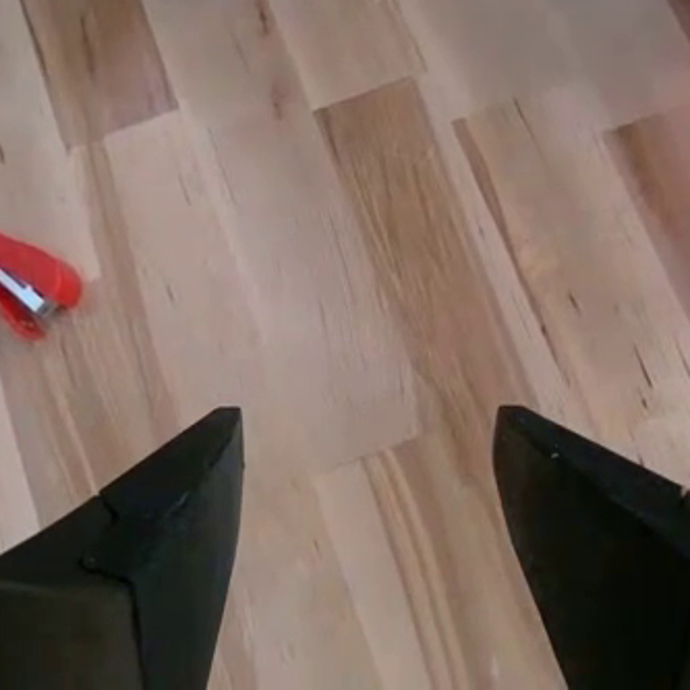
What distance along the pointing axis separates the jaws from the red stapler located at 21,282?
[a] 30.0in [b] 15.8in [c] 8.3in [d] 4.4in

[d] 4.4in

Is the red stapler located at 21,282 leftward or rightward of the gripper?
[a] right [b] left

[b] left

